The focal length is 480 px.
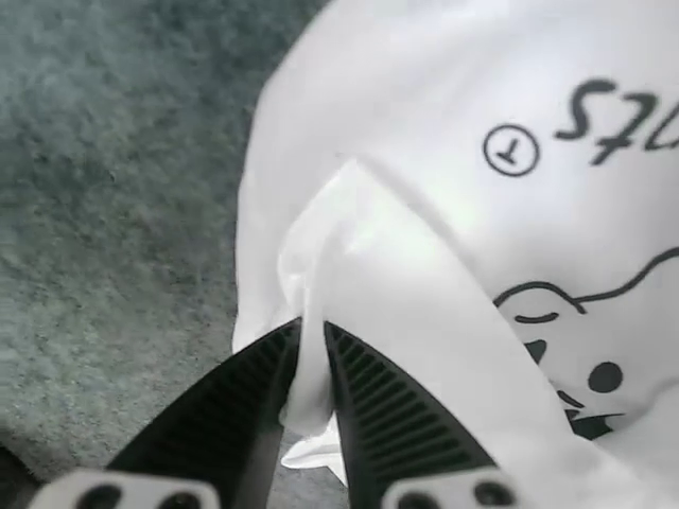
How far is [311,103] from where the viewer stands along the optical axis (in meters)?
0.107

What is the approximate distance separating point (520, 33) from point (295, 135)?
0.169ft

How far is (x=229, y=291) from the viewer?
149 mm

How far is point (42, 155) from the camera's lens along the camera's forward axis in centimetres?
12.8

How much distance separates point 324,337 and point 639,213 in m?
0.082

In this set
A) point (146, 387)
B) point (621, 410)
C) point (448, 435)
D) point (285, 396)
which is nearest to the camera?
point (448, 435)

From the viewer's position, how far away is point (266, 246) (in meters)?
0.131

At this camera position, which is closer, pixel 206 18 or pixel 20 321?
pixel 206 18

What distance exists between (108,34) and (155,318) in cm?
8.9

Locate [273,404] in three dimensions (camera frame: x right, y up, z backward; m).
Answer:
(-0.016, -0.032, -0.102)

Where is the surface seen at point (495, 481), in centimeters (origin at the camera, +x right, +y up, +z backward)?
(2.3, -3.5, -7.5)

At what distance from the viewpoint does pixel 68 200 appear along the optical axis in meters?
0.136

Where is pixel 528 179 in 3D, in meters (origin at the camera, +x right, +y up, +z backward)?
(0.041, 0.017, -0.110)

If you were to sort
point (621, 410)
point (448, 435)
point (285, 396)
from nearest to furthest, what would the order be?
point (448, 435)
point (285, 396)
point (621, 410)

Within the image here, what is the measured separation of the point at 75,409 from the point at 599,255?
0.657ft

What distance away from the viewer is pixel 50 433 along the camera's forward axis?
208 mm

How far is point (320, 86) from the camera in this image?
105 mm

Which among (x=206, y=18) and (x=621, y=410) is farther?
(x=621, y=410)

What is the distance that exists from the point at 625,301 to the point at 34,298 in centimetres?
18.0

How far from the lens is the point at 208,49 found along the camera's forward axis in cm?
10.8

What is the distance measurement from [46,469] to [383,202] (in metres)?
0.221

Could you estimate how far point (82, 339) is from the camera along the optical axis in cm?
17.0

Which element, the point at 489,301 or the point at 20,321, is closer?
the point at 489,301
